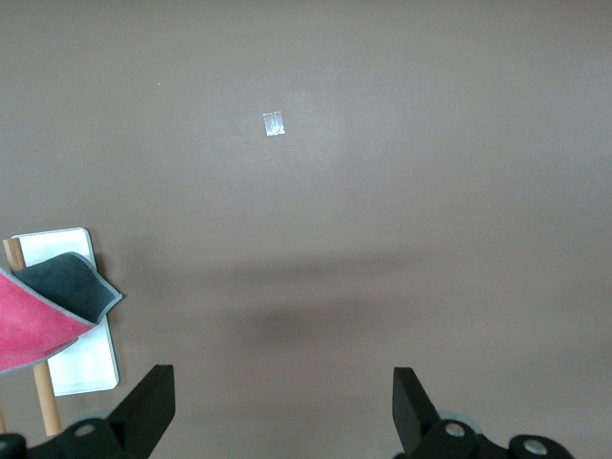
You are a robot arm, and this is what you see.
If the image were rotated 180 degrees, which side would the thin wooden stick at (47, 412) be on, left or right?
right
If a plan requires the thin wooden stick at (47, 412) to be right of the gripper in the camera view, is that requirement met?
no
